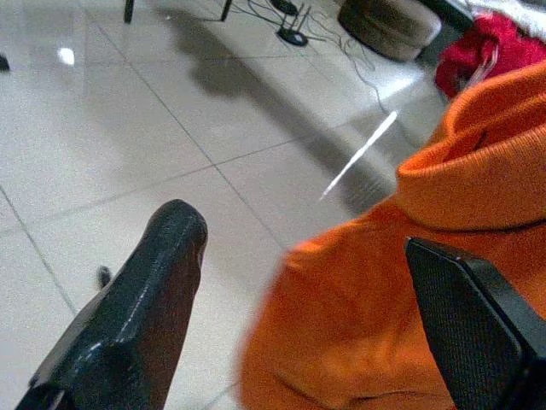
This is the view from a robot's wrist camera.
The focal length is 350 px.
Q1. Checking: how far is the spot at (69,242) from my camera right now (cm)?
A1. 77.2 centimeters

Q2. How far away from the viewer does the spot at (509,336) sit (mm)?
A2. 63 millimeters

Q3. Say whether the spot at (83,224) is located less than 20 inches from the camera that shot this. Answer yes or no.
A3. No

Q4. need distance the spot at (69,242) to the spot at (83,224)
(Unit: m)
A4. 0.053 meters

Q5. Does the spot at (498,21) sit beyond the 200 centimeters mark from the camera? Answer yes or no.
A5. No

